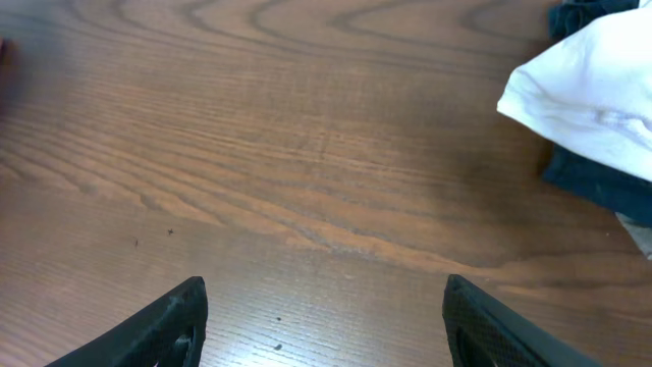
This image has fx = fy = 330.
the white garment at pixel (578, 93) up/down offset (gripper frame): Up: 0.032 m.
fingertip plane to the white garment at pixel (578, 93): 0.164 m.
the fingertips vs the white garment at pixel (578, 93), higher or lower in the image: Lower.
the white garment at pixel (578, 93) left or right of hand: Right.
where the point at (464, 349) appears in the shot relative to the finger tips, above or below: Below.
